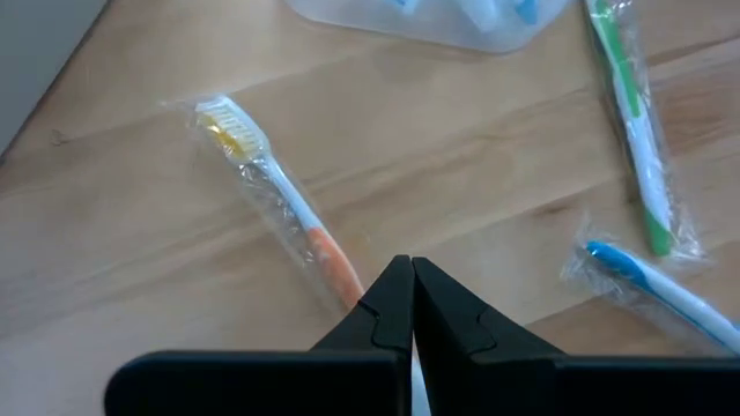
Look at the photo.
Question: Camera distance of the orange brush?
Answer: Roughly 0.152 m.

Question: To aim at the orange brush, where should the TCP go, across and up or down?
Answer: 0.046 m left / 0.007 m up.

